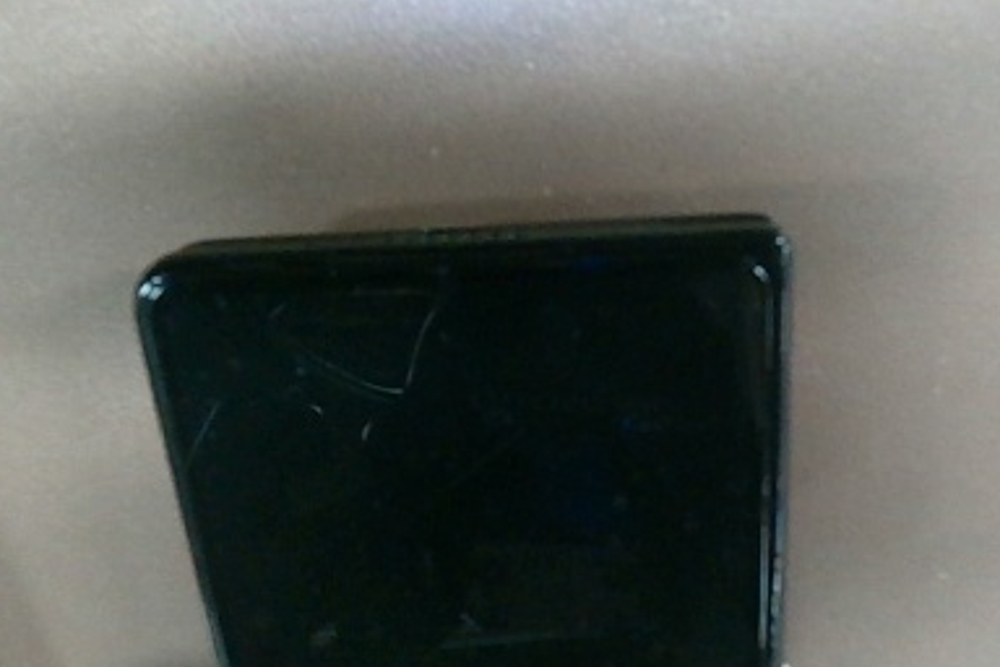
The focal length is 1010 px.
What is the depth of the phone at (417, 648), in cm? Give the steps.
Physical size: about 7.0 cm
Edge pixels: (220, 658), (777, 632)
Size in pixels = sqrt((777 - 220)^2 + (658 - 632)^2) = 558 px
Depth = focal length * physical size / size in pixels = 1010 * 7.0 / 558 = 12.7 cm
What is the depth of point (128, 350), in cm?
13.3
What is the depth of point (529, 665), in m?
0.126
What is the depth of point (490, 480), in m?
0.116
